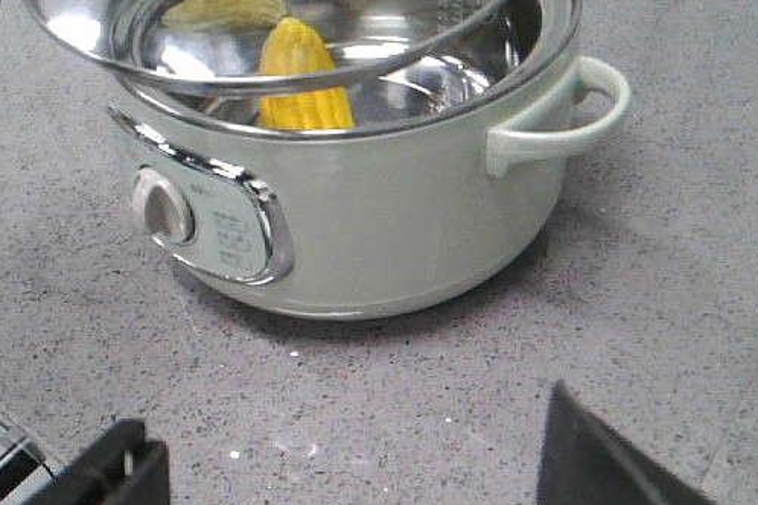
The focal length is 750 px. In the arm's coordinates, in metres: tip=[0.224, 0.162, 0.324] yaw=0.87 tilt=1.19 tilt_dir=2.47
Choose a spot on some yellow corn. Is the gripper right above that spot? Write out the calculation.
Yellow corn: pixel (309, 110)
Going straight down, the gripper lands: below the picture
Error right in the picture ≈ -0.026 m
Error up in the picture ≈ 0.275 m
Picture right, in the arm's axes = (cos(yaw), sin(yaw)) = (cos(0.87), sin(0.87)) = (0.645, 0.764)
Picture up, in the arm's axes = (-sin(yaw), cos(yaw)) = (-0.764, 0.645)
Move = error right × picture right + error up × picture up = -0.026 × (0.645, 0.764) + 0.275 × (-0.764, 0.645) = (-0.227, 0.158) m
Target = tip + move = (0.224, 0.162) + (-0.227, 0.158) = (-0.003, 0.320) m
Distance to move = √((-0.227)² + 0.158²) = 0.277 m
Lined up (within 0.02 m)? 0.277 ≥ 0.02, so no
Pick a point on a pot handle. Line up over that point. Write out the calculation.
Pot handle: pixel (553, 143)
Going straight down, the gripper lands: below the picture
Error right in the picture ≈ 0.080 m
Error up in the picture ≈ 0.194 m
Picture right, in the arm's axes = (cos(yaw), sin(yaw)) = (cos(0.87), sin(0.87)) = (0.645, 0.764)
Picture up, in the arm's axes = (-sin(yaw), cos(yaw)) = (-0.764, 0.645)
Move = error right × picture right + error up × picture up = 0.080 × (0.645, 0.764) + 0.194 × (-0.764, 0.645) = (-0.097, 0.186) m
Target = tip + move = (0.224, 0.162) + (-0.097, 0.186) = (0.127, 0.348) m
Distance to move = √((-0.097)² + 0.186²) = 0.210 m
Lined up to begin with (within 0.02 m)? 0.210 ≥ 0.02, so no
